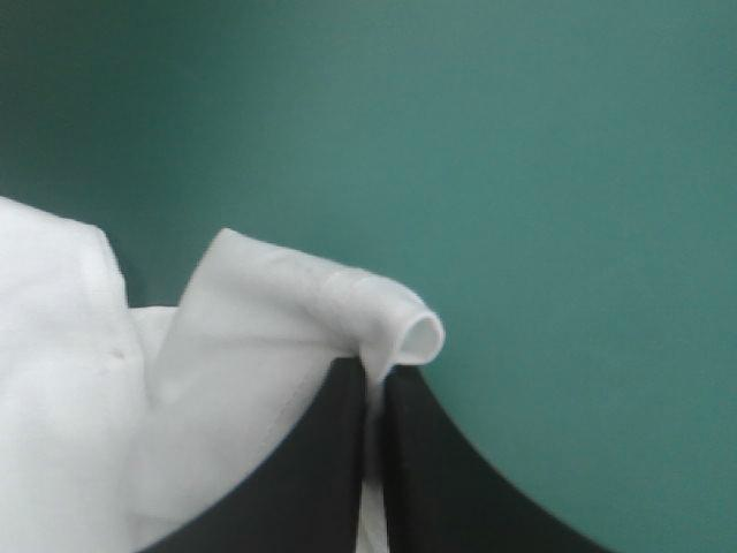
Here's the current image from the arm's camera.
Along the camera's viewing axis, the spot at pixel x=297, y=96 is 20.2 cm out.
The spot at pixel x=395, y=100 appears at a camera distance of 20.6 cm.
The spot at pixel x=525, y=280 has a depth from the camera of 20.6 cm.
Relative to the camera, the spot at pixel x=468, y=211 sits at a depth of 20.6 cm.
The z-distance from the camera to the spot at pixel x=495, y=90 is 21.1 cm.
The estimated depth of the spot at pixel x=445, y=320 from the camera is 20.2 cm.
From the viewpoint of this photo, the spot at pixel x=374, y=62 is 20.6 cm away.
